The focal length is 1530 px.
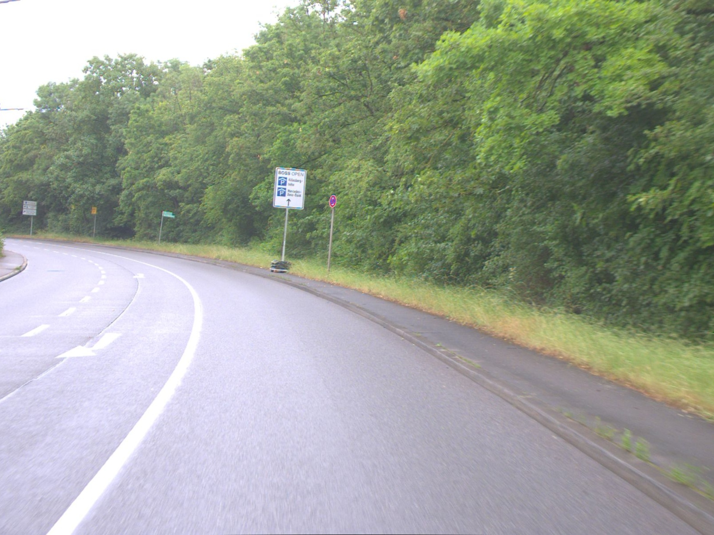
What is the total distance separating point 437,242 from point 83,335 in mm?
20463

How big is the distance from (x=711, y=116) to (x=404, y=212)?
110ft

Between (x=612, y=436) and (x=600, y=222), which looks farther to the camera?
(x=600, y=222)

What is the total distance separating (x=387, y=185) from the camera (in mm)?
54337

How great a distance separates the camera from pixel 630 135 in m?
23.7

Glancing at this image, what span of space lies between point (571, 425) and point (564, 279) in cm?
1922

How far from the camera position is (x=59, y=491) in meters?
9.26

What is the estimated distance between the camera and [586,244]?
2661cm

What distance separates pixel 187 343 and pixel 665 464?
41.8ft

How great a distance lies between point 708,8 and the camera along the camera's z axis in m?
20.5

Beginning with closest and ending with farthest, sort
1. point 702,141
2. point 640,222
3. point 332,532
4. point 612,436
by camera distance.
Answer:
point 332,532
point 612,436
point 702,141
point 640,222

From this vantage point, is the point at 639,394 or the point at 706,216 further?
the point at 706,216

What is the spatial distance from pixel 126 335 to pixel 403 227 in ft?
99.7

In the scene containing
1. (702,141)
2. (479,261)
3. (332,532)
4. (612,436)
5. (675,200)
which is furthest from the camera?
(479,261)

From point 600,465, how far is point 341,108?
5596cm

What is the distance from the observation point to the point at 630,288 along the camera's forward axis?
23626 mm

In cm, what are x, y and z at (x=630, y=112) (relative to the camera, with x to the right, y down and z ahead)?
(366, -206, 2044)

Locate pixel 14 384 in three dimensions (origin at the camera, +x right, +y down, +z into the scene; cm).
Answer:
(-347, 118, 1552)

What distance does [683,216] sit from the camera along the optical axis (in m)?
21.7

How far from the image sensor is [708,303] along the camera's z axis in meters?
20.4

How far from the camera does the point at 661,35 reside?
21.5 meters

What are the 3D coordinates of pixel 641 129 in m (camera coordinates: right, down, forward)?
(4.05, -1.96, 21.80)

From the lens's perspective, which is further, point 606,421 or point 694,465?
point 606,421
